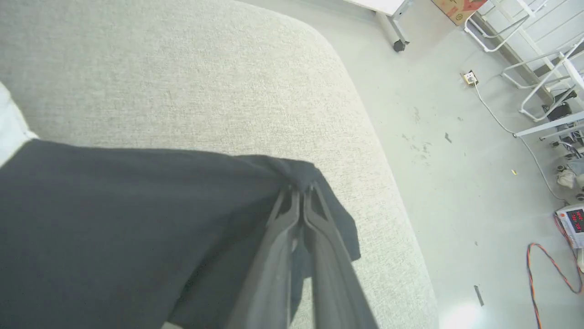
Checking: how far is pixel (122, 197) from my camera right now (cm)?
~12.5 centimeters.

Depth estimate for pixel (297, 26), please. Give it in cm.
~33.4 centimeters.

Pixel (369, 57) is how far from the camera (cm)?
~105.6 centimeters.

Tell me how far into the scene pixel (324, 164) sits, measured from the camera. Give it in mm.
~230 millimeters.

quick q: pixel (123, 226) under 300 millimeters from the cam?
Yes.

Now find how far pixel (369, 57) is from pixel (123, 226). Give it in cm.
~117.4 centimeters.

